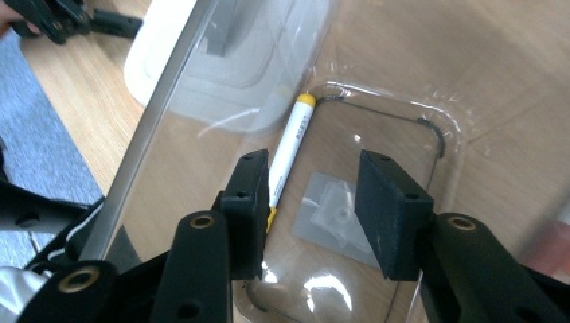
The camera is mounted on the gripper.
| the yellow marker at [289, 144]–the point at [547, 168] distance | 17.7cm |
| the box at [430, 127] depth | 21.7cm |
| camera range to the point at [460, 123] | 21.4cm |
